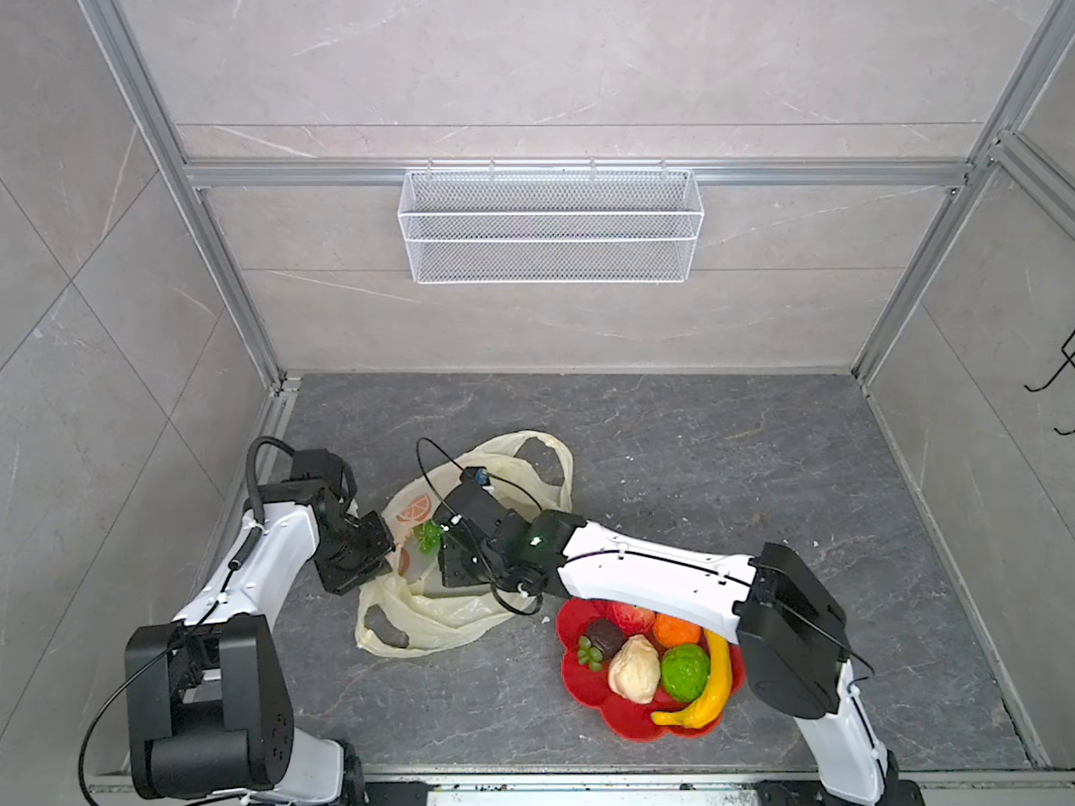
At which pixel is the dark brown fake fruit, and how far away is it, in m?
(608, 634), 0.840 m
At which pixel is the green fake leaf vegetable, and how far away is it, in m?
(685, 667), 0.805 m
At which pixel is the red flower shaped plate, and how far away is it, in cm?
(593, 690), 83.5 cm
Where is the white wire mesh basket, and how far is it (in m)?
(451, 235), 0.952 m
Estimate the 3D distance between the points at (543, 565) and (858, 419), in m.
0.832
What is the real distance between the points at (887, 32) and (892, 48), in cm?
2.2
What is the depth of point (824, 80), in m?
0.848
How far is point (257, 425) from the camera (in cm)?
121.5
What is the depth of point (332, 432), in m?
1.136
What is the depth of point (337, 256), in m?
1.061
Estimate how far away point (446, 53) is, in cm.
81.6
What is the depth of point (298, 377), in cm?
124.2
